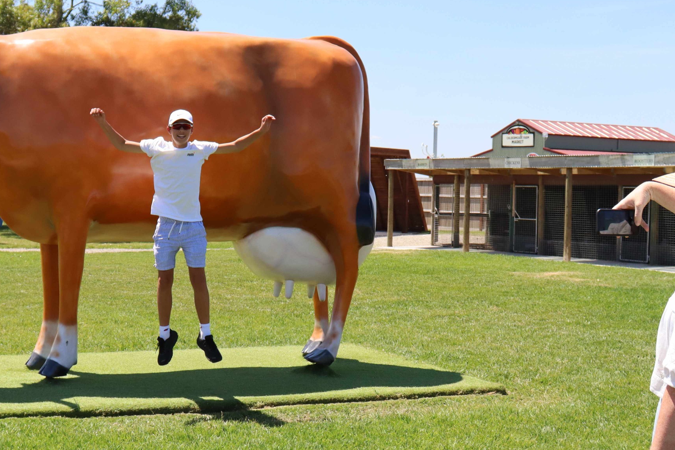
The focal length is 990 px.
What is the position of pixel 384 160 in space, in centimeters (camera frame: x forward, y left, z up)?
(2827, -133, 183)

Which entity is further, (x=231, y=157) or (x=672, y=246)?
(x=672, y=246)

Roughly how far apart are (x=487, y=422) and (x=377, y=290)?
868 cm

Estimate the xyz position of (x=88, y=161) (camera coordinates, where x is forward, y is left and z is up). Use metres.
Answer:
(7.14, 1.82, 0.47)

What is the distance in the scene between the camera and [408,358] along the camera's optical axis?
895 cm

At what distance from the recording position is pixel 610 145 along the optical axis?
89.9 ft

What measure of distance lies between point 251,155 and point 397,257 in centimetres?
1436

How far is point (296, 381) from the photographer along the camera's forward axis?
297 inches

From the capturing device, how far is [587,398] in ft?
24.2

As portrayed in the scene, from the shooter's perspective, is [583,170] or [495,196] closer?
[583,170]

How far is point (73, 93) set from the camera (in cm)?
722

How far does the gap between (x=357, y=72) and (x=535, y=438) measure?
3.52 m

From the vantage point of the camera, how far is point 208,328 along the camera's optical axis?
682 centimetres

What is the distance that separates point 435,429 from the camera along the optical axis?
6264 millimetres

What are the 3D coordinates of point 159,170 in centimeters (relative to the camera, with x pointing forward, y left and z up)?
(680, 123, 38)

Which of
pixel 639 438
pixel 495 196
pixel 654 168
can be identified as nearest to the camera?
pixel 639 438

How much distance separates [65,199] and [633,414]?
4304 mm

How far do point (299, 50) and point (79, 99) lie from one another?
6.13ft

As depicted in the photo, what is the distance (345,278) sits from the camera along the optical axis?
803 centimetres

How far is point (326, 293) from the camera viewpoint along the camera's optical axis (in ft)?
27.1

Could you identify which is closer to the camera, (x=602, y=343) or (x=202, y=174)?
(x=202, y=174)

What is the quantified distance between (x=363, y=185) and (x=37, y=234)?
8.83 feet

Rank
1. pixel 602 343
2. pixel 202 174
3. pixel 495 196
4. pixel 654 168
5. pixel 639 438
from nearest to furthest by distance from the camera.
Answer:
pixel 639 438
pixel 202 174
pixel 602 343
pixel 654 168
pixel 495 196
